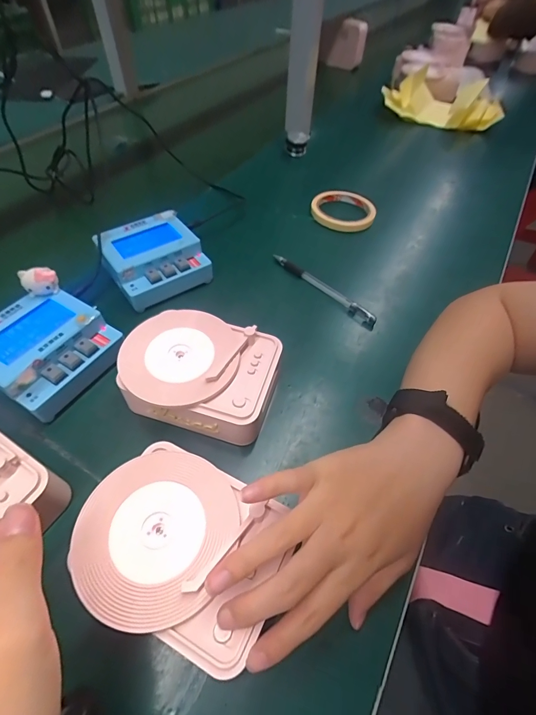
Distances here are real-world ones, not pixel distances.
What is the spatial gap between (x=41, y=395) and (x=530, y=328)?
421 mm

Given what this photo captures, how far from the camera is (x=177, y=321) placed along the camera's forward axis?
0.330 meters

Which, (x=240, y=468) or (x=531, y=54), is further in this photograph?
(x=531, y=54)

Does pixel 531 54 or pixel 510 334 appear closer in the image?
pixel 510 334

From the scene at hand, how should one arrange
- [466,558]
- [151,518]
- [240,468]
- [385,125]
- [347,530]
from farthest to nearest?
[385,125]
[466,558]
[240,468]
[151,518]
[347,530]

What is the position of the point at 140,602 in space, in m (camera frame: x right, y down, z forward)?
(-0.072, 0.139, 0.199)

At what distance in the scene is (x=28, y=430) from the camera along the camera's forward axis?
0.308 metres

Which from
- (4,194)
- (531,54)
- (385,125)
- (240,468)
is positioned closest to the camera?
(240,468)

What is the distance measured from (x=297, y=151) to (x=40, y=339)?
552mm

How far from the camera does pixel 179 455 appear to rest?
0.252 metres

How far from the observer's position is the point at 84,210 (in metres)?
0.536

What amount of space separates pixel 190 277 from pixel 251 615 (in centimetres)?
32.6

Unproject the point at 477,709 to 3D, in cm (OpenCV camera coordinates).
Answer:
(18.0, 30.2, 30.2)

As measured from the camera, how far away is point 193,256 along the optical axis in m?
0.413

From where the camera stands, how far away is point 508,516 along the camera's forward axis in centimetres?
41.8

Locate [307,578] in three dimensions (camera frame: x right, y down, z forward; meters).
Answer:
(0.021, 0.119, 0.188)

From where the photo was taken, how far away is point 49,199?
0.515 meters

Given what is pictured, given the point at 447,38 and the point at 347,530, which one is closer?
the point at 347,530

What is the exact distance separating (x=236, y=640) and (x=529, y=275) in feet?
5.525

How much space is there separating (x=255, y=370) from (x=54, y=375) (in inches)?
6.92

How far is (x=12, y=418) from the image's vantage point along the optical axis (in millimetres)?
314

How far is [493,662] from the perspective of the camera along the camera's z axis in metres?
0.318

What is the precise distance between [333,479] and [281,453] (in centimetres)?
9.0
